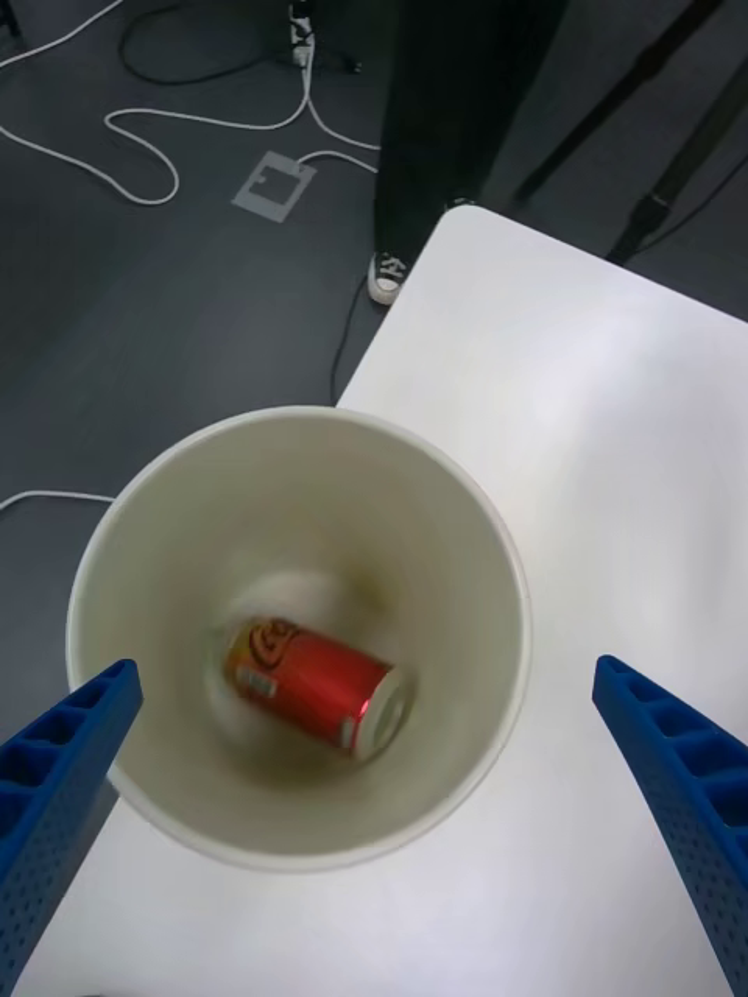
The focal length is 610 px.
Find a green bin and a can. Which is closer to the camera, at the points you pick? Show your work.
Green bin: at (469, 514), depth ≈ 31.8 cm
Can: at (314, 686), depth ≈ 36.7 cm
Depths: 31.8 < 36.7
Answer: green bin
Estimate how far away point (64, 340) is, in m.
1.454
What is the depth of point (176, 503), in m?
0.323
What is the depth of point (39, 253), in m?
1.540
